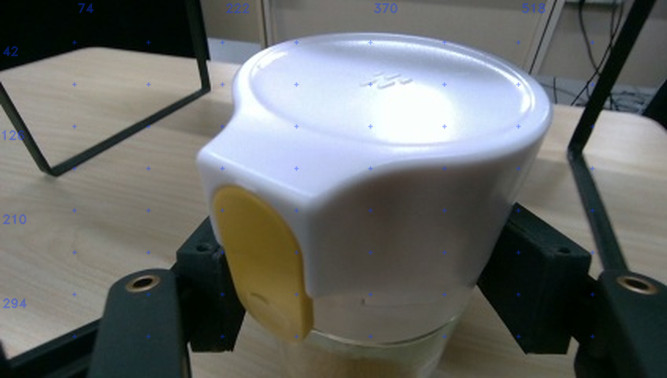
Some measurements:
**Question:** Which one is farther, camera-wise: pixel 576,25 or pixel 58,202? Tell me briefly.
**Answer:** pixel 576,25

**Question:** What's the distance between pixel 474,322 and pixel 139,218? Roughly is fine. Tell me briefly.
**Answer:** My estimate is 0.21 meters.

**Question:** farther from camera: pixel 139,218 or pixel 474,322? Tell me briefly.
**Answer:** That's pixel 139,218.

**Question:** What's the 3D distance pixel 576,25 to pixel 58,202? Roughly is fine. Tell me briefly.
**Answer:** I'd say 1.38 meters.

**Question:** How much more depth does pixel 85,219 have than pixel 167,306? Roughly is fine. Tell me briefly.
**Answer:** Around 0.16 meters, I think.

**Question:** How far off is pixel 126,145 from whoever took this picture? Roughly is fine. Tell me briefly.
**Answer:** I'd estimate 0.29 meters.

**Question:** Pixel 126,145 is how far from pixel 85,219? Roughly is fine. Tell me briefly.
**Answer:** approx 0.09 meters

